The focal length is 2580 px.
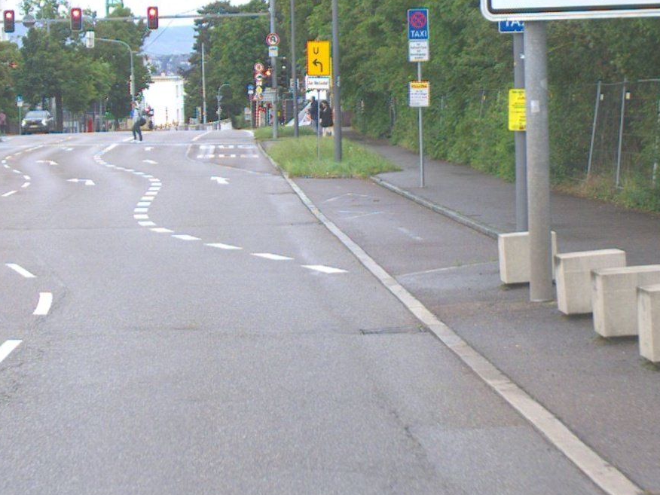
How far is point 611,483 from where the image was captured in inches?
452

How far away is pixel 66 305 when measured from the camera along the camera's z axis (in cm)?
2273

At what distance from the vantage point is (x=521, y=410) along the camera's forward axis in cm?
1439

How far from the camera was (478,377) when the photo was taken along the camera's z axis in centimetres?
1622

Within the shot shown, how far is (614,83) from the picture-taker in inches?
1893

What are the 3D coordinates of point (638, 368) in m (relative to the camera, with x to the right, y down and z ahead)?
(1.89, 0.73, 15.91)

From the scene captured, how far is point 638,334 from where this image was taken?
59.6ft

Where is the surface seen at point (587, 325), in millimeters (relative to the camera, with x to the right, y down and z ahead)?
(1914, 580, 19309)

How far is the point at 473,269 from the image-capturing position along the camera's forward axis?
26299 mm

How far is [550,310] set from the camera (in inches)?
824

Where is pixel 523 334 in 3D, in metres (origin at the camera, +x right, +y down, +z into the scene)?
(1.40, 0.63, 18.83)

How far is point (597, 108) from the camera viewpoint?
160 ft
